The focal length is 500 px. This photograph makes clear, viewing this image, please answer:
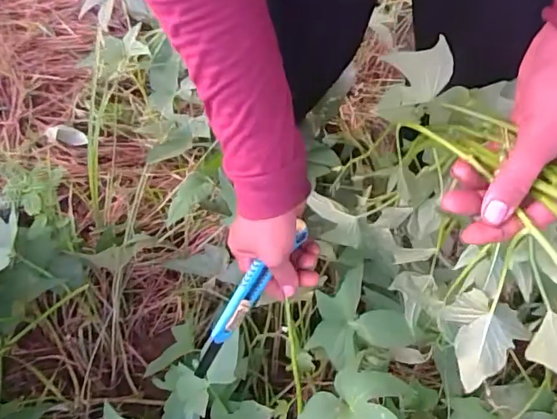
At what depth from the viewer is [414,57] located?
434 mm

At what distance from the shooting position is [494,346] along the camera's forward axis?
35.6 cm

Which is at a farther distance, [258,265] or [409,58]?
[258,265]

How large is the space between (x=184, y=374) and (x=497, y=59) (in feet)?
1.615

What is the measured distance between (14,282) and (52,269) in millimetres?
46

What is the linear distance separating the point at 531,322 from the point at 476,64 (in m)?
0.247

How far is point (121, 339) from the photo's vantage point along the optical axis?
0.739m

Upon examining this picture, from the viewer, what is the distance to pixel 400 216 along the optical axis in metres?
0.562

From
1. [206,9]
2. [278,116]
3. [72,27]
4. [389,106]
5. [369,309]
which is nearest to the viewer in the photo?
[206,9]

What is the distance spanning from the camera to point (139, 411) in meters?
0.710

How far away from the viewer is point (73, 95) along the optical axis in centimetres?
90.7

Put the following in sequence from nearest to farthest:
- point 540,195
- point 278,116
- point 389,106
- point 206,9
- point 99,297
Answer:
point 540,195 → point 206,9 → point 278,116 → point 389,106 → point 99,297

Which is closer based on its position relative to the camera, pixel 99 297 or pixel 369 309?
pixel 369 309

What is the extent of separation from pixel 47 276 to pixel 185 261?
176mm

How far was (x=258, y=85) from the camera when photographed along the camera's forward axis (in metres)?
0.415

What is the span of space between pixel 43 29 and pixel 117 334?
1.916 ft

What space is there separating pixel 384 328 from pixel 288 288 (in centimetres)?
14.4

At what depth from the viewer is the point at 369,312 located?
585 millimetres

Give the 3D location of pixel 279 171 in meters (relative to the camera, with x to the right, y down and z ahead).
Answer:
(0.002, -0.033, 0.434)

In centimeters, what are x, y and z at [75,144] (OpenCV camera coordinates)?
(-33.9, -10.8, 86.0)

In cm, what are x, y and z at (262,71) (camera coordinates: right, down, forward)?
(-1.3, -11.3, 41.4)

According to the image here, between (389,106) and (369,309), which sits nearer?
(389,106)

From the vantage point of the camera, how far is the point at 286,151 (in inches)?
17.30
